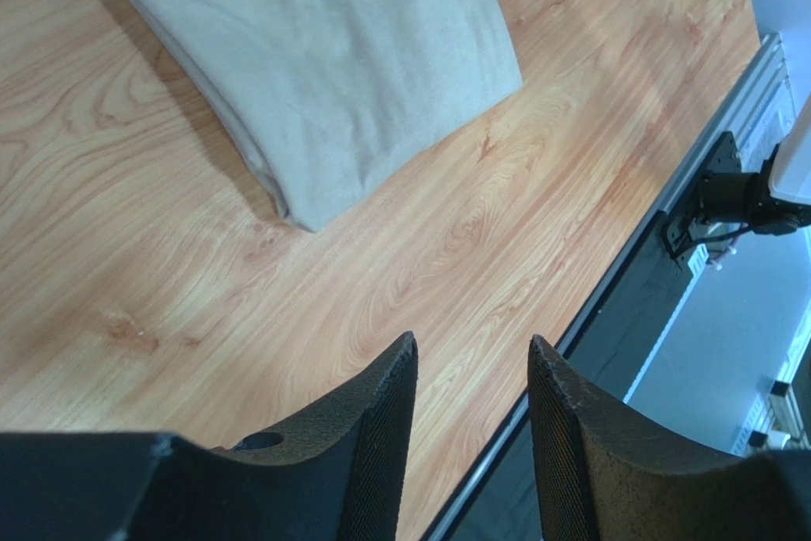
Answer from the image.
Right or left: which way to slide the gripper toward the cloth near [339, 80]?
A) right
B) left
=> B
Quick check: fingertips to the cloth, along the approach axis, how far?
A) 12.9 cm
B) 7.3 cm
C) 22.9 cm
=> C
